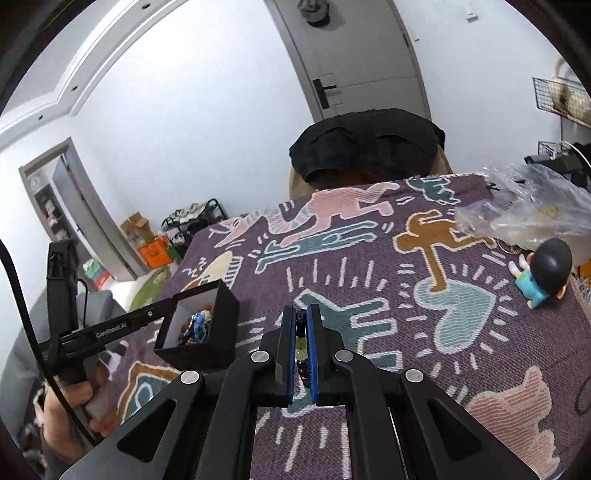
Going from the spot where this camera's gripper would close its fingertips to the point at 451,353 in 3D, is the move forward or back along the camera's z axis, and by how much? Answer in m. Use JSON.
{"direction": "forward", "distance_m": 0.053}

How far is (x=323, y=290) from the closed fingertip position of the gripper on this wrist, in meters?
0.20

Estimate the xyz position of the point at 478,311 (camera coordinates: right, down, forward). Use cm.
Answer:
(21.1, 6.8, 20.1)

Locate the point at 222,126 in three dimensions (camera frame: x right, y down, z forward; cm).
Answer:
(-60.1, -100.3, 150.6)

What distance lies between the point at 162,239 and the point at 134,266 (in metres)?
0.70

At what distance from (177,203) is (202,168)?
1.649 ft

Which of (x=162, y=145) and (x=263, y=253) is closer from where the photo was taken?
(x=263, y=253)

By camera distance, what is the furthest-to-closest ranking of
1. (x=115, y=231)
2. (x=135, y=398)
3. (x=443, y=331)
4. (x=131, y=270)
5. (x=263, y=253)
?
1. (x=131, y=270)
2. (x=115, y=231)
3. (x=263, y=253)
4. (x=135, y=398)
5. (x=443, y=331)

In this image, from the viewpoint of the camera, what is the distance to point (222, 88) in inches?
51.55

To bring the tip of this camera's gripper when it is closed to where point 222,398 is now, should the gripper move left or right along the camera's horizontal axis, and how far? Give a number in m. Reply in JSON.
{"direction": "left", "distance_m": 0.024}

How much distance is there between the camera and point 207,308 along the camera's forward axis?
0.34 meters

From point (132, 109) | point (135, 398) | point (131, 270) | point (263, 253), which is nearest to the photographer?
point (135, 398)

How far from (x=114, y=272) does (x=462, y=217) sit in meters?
3.64

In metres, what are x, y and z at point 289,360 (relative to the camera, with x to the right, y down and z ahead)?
(-0.004, 0.039, 0.077)

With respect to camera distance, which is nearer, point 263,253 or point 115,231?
point 263,253

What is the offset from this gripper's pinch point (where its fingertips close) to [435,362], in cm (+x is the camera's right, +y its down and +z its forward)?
(13.9, 7.5, 5.5)

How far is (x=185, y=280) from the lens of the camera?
1.544 ft

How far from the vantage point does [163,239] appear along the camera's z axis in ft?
7.07

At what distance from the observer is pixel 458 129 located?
95.6 centimetres

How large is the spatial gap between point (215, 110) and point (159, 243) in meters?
1.55

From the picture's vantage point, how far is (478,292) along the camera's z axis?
0.22 m

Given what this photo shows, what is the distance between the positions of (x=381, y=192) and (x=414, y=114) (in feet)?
1.20

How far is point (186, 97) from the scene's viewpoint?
1337 millimetres

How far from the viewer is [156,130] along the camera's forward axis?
1.50 m

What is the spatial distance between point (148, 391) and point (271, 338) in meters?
0.33

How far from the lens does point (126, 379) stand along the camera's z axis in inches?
10.62
